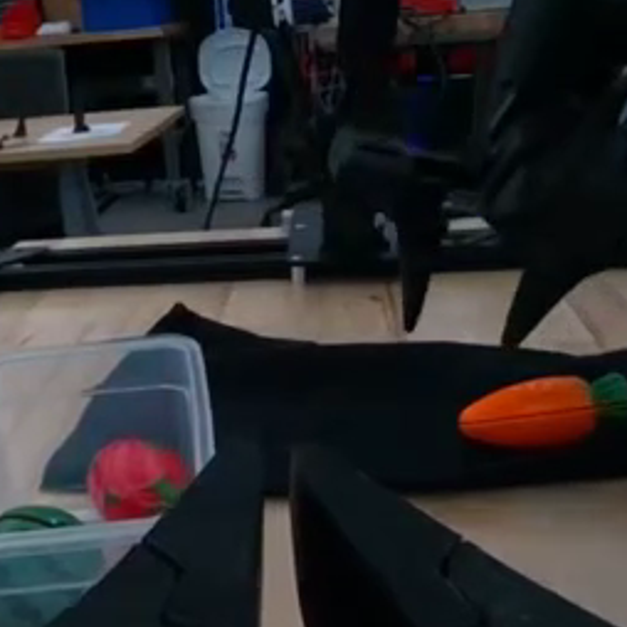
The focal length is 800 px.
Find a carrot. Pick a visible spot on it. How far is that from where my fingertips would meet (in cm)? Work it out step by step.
Where the fingertips would meet: at (279, 488), depth ≈ 11.0 cm
Carrot: at (544, 411), depth ≈ 44.1 cm
Ahead = object depth - fingertip depth = 44.1 - 11.0 = 33.1 cm
Right of the fingertips ≈ 17.7 cm
Down from the fingertips ≈ 1.5 cm
Straight-line distance = √(ahead² + right² + down²) = √(33.1² + 17.7² + 1.5²) = 37.6 cm
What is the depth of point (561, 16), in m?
0.337
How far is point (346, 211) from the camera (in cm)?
74.4
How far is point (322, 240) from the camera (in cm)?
76.3
